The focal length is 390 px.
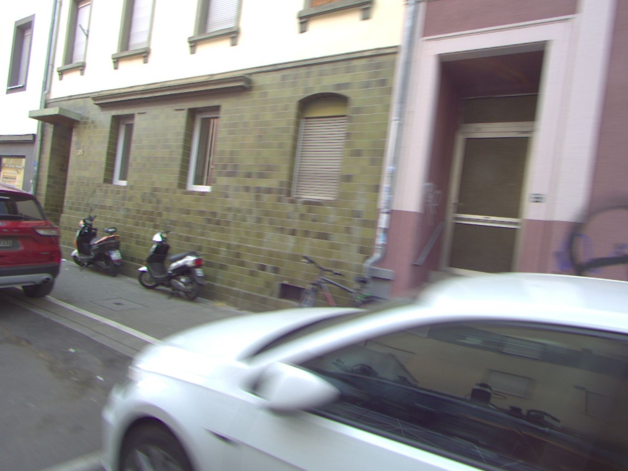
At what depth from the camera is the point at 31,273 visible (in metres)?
5.38

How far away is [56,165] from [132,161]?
3.89 metres

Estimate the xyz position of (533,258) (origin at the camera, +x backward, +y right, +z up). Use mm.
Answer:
(-4420, 2544, -258)

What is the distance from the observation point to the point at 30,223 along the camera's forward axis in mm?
5301

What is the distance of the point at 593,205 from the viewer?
4.12m

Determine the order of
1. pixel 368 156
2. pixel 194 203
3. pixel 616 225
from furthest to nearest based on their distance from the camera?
pixel 194 203 → pixel 368 156 → pixel 616 225

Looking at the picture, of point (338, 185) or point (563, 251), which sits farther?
point (338, 185)

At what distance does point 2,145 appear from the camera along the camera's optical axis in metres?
12.6

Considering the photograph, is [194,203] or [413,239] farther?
[194,203]

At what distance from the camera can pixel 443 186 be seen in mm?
6122

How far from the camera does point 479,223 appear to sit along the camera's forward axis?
6.03 meters

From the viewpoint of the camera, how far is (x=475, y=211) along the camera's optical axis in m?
6.03

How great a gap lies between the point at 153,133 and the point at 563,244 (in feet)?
25.4

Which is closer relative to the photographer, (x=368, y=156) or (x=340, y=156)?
(x=368, y=156)

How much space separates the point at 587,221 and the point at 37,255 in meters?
6.84

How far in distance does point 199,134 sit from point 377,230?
463 centimetres

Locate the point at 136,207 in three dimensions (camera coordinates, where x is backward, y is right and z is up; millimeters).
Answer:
(-8578, -3867, 596)

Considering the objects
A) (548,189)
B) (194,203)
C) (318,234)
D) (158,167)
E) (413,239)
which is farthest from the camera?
(158,167)

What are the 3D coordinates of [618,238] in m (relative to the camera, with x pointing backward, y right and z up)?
(-3.99, 3.21, -0.03)

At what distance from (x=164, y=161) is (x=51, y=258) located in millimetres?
3214

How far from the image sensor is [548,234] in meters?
4.35

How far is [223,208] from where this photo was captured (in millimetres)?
7140

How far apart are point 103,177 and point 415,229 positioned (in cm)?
769
